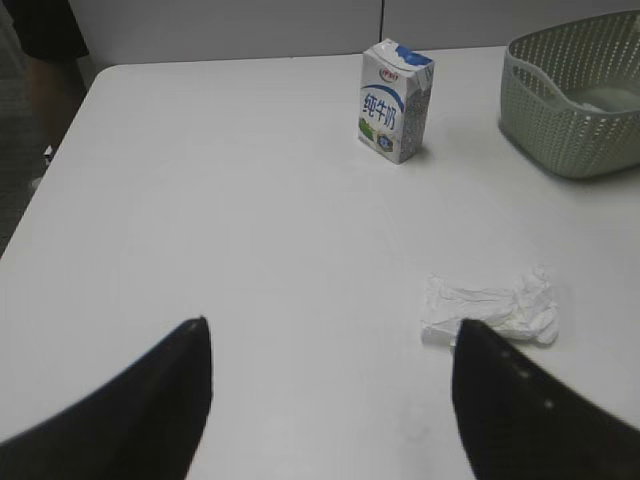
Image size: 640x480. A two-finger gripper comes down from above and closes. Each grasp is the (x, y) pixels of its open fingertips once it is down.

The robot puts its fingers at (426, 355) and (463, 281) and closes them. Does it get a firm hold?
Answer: Yes

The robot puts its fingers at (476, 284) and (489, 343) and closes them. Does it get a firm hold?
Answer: Yes

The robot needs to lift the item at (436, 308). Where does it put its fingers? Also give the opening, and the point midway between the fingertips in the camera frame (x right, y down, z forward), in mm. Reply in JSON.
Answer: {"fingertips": [[476, 284], [498, 349]], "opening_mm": 61, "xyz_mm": [131, 72, 394]}

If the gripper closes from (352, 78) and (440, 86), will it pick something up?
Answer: Yes

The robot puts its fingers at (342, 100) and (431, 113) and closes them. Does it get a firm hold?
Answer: No

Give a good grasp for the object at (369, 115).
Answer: [[355, 74], [436, 95]]

